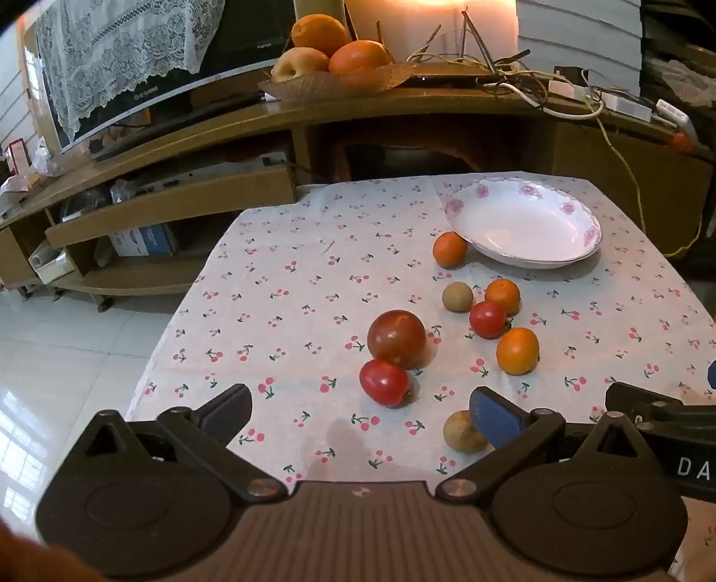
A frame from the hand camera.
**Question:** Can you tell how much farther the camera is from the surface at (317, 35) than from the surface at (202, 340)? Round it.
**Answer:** 3 inches

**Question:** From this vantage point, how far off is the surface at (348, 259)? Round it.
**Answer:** 14 inches

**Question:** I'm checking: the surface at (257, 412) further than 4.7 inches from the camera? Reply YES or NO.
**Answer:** YES

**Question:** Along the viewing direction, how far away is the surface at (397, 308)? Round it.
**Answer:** 11 inches

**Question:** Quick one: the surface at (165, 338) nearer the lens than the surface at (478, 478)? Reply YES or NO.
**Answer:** NO

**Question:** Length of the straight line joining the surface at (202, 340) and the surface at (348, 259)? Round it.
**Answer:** 7 inches

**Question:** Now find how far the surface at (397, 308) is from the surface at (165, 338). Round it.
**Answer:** 9 inches

